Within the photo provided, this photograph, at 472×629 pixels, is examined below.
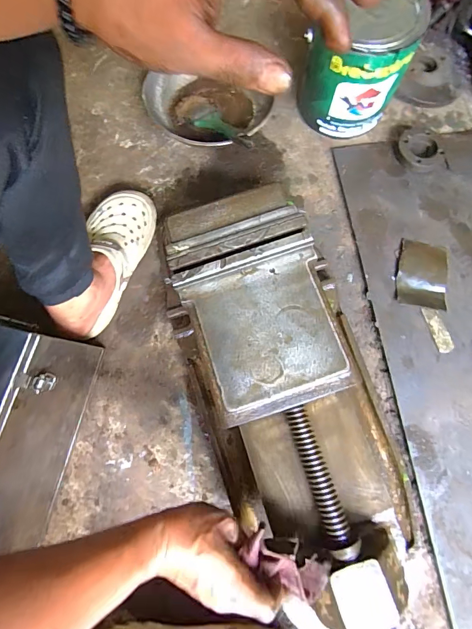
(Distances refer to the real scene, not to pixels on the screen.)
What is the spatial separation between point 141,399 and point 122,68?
69.8cm

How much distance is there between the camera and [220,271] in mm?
501

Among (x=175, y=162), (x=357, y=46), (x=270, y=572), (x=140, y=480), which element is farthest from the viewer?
(x=175, y=162)

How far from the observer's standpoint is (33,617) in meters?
0.282

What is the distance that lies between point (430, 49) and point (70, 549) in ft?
3.078

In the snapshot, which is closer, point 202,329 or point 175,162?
point 202,329

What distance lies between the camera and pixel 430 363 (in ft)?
1.966

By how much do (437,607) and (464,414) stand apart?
0.807ft

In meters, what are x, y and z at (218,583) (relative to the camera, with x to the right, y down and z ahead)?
(-0.019, 0.235, 0.393)

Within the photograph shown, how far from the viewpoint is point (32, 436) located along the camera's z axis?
0.478m

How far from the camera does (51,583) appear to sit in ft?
0.993

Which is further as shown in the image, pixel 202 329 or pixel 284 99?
pixel 284 99

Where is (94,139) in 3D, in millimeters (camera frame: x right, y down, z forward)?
(-300, -375, 708)

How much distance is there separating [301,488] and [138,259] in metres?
0.403

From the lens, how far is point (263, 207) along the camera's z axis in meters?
0.515

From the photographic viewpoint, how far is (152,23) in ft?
0.491

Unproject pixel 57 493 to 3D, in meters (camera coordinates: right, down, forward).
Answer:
(-0.271, 0.253, 0.604)

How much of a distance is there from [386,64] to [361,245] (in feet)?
0.915

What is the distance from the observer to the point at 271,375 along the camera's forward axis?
48.3 centimetres

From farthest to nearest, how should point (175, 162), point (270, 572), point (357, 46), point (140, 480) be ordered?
1. point (175, 162)
2. point (140, 480)
3. point (357, 46)
4. point (270, 572)

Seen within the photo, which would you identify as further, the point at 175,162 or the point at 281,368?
the point at 175,162

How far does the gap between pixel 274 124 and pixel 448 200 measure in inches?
13.73

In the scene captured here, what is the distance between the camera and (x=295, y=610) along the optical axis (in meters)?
0.559
